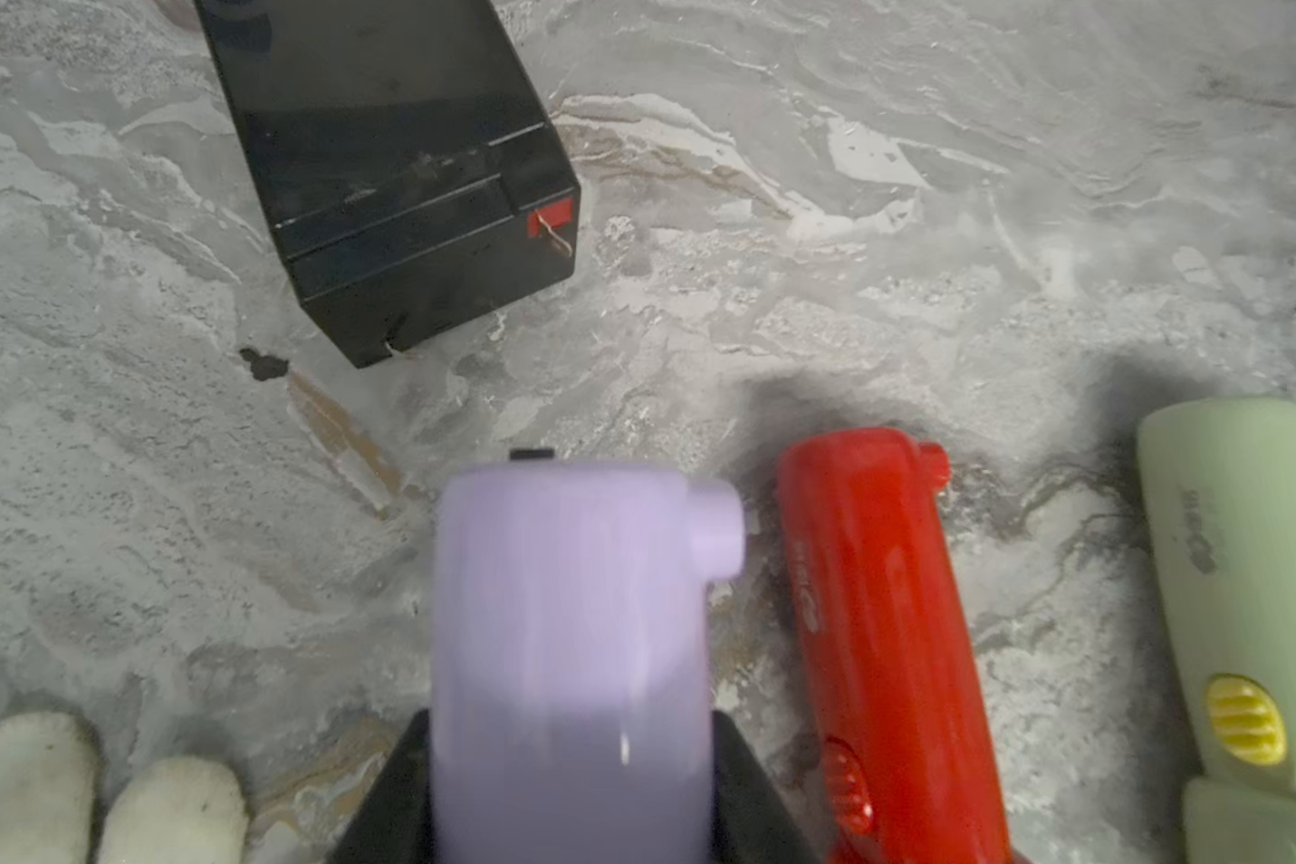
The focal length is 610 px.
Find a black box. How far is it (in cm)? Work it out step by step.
Location: (379, 128)
Opposite edges: (249, 168), (517, 56)
Size in the image = √((517 − 249)² + (168 − 56)²) = 290 px
Real size ≈ 7.1 cm
Depth = focal length × real size ÷ size in the image = 610 × 7.1 ÷ 290 = 14.9 cm
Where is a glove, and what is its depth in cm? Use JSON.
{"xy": [4, 830], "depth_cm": 14.3}
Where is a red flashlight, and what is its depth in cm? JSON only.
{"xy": [887, 644], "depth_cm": 14.0}
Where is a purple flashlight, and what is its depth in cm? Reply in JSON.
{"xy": [570, 594], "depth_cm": 8.0}
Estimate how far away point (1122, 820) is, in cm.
15.9
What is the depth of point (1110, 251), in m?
0.197
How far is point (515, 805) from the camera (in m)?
0.075
